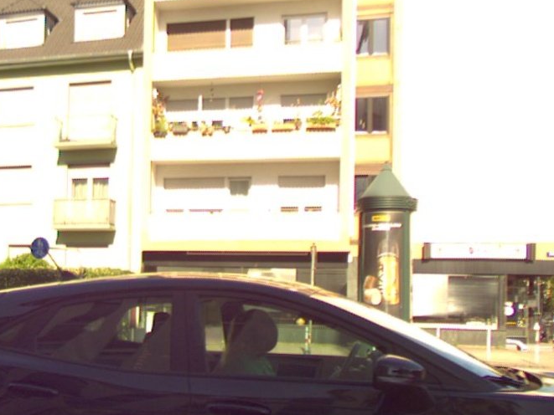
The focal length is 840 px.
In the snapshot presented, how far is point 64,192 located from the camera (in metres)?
30.5

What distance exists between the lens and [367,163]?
32284 millimetres

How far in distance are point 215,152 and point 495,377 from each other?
26062 mm

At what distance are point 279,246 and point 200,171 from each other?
4078mm

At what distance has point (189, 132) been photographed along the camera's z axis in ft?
96.4

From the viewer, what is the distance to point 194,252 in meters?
29.0

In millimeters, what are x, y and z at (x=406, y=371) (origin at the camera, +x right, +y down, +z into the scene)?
(502, 652, 3602)

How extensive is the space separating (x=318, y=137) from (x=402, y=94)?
4.63m

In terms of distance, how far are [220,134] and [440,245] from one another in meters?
8.72

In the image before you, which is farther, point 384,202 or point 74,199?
point 74,199

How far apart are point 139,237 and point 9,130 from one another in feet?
21.9

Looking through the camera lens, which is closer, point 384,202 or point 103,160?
point 384,202

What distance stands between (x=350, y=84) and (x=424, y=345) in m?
26.3

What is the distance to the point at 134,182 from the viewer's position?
98.7 ft

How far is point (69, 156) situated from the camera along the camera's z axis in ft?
100

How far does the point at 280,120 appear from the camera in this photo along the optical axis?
3074cm

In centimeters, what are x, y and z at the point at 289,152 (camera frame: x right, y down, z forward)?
(31, -179, 2932)

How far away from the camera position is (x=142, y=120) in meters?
29.6

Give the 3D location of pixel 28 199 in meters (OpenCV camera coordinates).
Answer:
(-9.26, -0.38, 30.77)

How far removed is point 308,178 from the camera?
100 ft
